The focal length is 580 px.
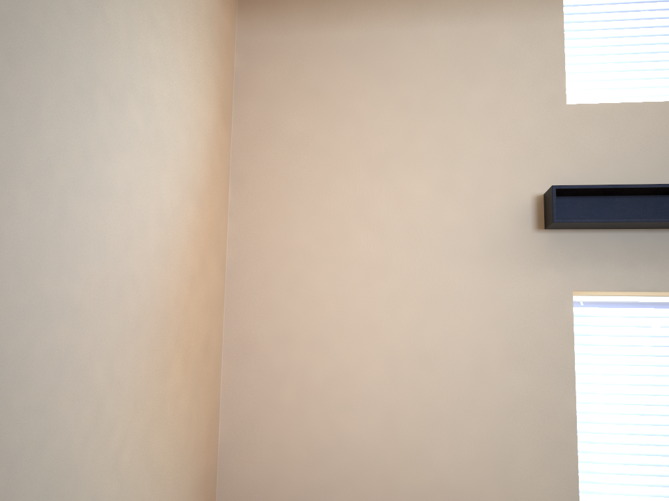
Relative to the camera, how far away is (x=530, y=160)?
11.5ft

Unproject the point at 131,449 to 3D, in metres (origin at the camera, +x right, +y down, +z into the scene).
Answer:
(-0.84, 0.76, 2.40)

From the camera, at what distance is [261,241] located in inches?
143

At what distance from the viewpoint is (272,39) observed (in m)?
3.81

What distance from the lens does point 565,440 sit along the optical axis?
328cm

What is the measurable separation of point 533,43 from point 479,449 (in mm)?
2486

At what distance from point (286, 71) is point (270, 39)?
0.83ft

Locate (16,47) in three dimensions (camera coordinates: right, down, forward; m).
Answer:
(-0.93, -0.63, 1.69)

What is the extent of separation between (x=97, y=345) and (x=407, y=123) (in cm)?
232

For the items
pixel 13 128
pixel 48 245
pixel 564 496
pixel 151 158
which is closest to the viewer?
pixel 13 128

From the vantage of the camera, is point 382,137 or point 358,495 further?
point 382,137

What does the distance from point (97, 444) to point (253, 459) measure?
149cm

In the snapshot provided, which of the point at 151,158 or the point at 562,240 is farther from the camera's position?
the point at 562,240

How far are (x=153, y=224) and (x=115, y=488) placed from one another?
1.11 metres

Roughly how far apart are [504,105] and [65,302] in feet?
9.09

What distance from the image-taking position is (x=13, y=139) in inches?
65.8

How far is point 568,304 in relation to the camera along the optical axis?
3.37m

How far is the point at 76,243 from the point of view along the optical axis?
1993mm

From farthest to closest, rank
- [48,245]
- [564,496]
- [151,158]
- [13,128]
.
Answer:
[564,496]
[151,158]
[48,245]
[13,128]

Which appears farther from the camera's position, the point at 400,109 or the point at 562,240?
the point at 400,109

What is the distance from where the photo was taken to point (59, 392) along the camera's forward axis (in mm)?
1899

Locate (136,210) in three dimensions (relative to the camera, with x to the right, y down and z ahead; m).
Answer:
(-0.83, -0.23, 2.44)

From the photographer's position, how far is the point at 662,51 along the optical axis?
3.83 m
